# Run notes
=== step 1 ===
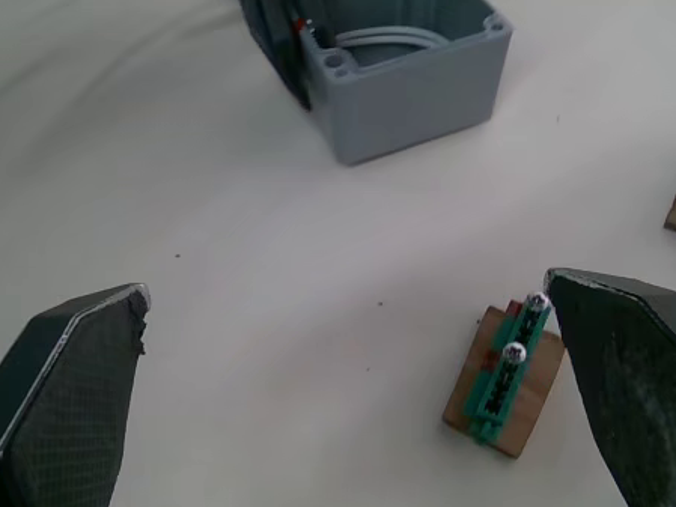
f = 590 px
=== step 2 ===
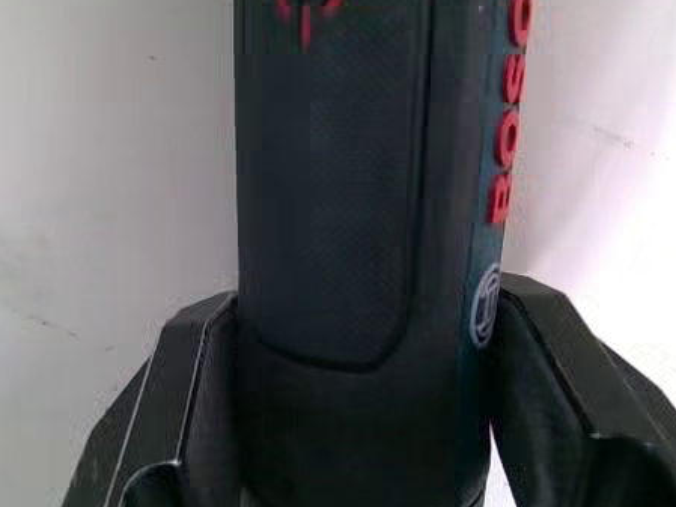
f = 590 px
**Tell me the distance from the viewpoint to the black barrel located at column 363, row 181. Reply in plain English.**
Somewhere near 6.7 centimetres.

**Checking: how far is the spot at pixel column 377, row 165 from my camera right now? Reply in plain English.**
I'd estimate 6.6 centimetres.

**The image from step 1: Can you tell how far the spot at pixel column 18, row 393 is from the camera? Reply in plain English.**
That's 6.3 centimetres.

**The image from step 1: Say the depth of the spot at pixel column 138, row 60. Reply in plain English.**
About 29.0 centimetres from the camera.

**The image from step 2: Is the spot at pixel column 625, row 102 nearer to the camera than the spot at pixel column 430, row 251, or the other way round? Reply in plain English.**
That's the spot at pixel column 430, row 251.

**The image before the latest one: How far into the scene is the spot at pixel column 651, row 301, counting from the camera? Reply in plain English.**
Its depth is about 7.9 centimetres.

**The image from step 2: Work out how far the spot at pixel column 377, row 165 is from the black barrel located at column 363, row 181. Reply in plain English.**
Just about 0.2 centimetres.

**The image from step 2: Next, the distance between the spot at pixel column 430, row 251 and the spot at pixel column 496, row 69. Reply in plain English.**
They're about 2.1 centimetres apart.

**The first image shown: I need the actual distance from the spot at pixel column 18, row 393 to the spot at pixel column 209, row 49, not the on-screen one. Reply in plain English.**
Looks like 25.6 centimetres.

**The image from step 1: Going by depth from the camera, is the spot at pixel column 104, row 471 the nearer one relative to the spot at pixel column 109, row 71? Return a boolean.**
True

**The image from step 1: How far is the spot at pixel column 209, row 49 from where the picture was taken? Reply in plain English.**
About 29.0 centimetres from the camera.

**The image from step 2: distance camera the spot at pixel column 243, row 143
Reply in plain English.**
Depth: 7.5 centimetres.

